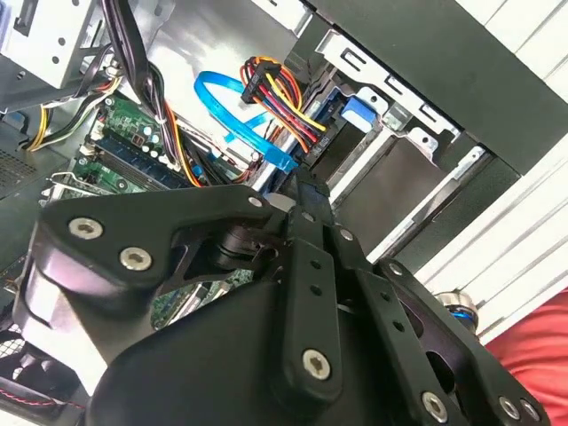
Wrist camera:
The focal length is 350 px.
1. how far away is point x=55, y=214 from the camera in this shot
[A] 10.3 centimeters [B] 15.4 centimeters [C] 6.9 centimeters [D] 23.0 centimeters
C
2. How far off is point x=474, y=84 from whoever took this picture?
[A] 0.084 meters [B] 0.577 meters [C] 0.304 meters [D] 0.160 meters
D
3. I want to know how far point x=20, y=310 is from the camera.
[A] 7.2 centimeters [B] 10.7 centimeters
A
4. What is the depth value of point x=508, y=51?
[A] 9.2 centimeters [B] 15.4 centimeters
B
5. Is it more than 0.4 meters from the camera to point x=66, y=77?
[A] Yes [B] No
B
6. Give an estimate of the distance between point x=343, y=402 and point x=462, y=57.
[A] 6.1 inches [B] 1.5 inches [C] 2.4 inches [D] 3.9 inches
A
